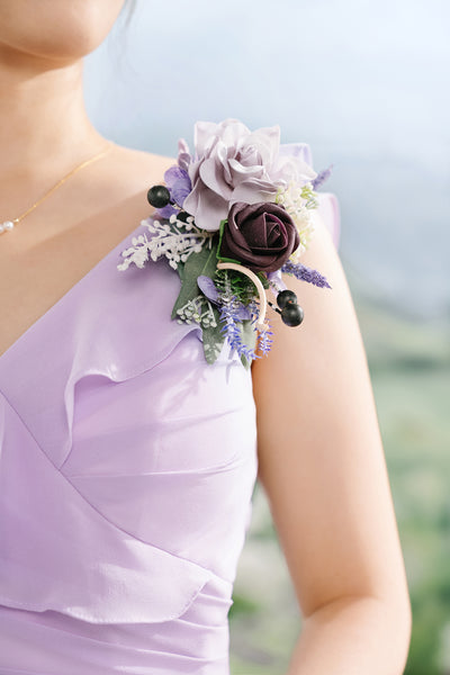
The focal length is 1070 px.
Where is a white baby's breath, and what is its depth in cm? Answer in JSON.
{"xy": [165, 242], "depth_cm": 70.7}
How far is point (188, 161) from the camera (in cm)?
73.3
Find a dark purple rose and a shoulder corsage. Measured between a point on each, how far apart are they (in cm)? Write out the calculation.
Dark purple rose: pixel (259, 235), depth ≈ 66.8 cm
Shoulder corsage: pixel (234, 232), depth ≈ 66.8 cm
Offset in the image plane ≈ 1.6 cm
Depth offset = 66.8 - 66.8 = 0.0 cm
Straight-line distance = √(offset in the image plane² + depth offset²) = √(1.6² + 0.0²) = 1.6 cm
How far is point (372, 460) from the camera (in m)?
0.698
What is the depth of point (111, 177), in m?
0.791
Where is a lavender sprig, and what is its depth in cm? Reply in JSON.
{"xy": [234, 329], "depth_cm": 67.0}
